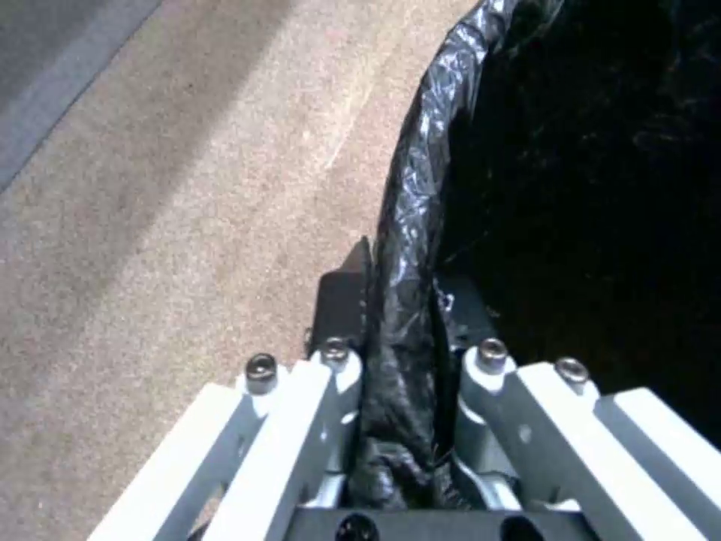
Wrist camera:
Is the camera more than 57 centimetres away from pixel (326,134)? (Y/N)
N.
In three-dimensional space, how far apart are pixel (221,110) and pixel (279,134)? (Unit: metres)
Approx. 0.07 metres.
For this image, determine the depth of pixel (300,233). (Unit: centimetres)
Approx. 35 centimetres.
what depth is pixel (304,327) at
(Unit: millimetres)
Approx. 328 millimetres.
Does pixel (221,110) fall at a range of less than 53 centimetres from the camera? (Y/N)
Y.
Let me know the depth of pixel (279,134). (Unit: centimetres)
Approx. 37 centimetres.
